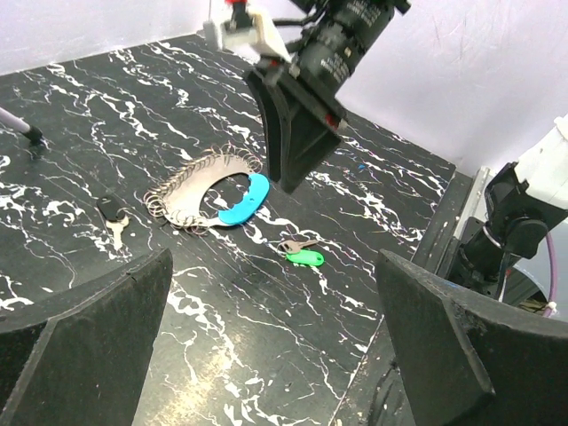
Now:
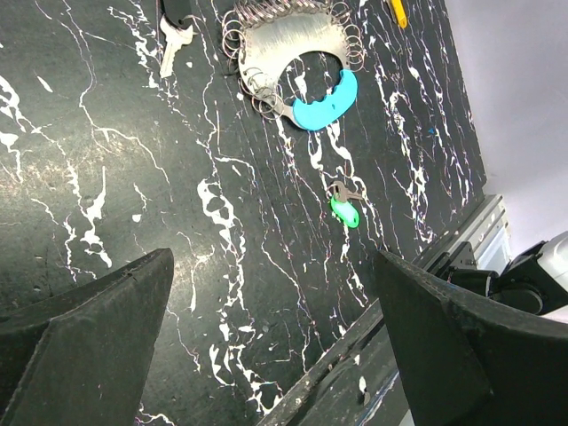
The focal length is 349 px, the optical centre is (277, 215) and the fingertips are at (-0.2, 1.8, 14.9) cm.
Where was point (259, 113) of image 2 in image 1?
[194, 233]
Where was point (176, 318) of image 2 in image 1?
[182, 393]
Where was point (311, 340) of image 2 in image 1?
[330, 368]
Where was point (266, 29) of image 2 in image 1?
[177, 188]
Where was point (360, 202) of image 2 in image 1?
[318, 244]
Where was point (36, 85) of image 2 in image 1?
[43, 292]
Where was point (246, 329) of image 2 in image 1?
[253, 381]
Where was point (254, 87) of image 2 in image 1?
[181, 222]
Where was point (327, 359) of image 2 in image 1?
[362, 379]
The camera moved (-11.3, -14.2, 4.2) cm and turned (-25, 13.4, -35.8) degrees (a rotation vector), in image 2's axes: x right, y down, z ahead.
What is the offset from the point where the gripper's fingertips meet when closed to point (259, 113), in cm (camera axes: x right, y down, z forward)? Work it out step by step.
In image 1: (194, 233)
Lens distortion: small
Corrected for the turn = (194, 233) rotated by (25, -13.4, 35.8) degrees = (149, -17)
Disparity in y = -17 − 113 = -130 px
Pixels from centre = -17 − 215 = -232 px
Depth = (focal length × move down − pixels from centre × move ahead) ÷ disparity = (349 × (-14.2) − (-232) × 4.2) ÷ (-130) = (-4955.8 − (-974.4)) ÷ (-130) = -3981.4 ÷ (-130) = 30.6 cm
Right of the camera = (x − centre x) × depth ÷ focal length = (259 − 277) × 30.6 ÷ 349 = -1.6 cm
Down from the camera = (y − centre y) × depth ÷ focal length = (113 − 215) × 30.6 ÷ 349 = -8.9 cm
From the fingertips = (right, down, depth) − fingertips = (-1.6, -8.9, 30.6) − (-0.2, 1.8, 14.9) = (-1.4, -10.7, 15.7) cm
Would the fingertips close on that exact spot? no
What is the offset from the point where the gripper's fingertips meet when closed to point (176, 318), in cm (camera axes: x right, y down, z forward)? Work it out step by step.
In image 1: (182, 393)
Lens distortion: small
Corrected for the turn = (182, 393) rotated by (25, -13.4, 35.8) degrees = (56, 131)
Disparity in y = 131 − 318 = -187 px
Pixels from centre = 131 − 215 = -84 px
Depth = (focal length × move down − pixels from centre × move ahead) ÷ disparity = (349 × (-14.2) − (-84) × 4.2) ÷ (-187) = (-4955.8 − (-352.8)) ÷ (-187) = -4603 ÷ (-187) = 24.6 cm
Right of the camera = (x − centre x) × depth ÷ focal length = (176 − 277) × 24.6 ÷ 349 = -7.1 cm
Down from the camera = (y − centre y) × depth ÷ focal length = (318 − 215) × 24.6 ÷ 349 = 7.3 cm
From the fingertips = (right, down, depth) − fingertips = (-7.1, 7.3, 24.6) − (-0.2, 1.8, 14.9) = (-6.9, 5.5, 9.7) cm
Would the fingertips close on that exact spot? no
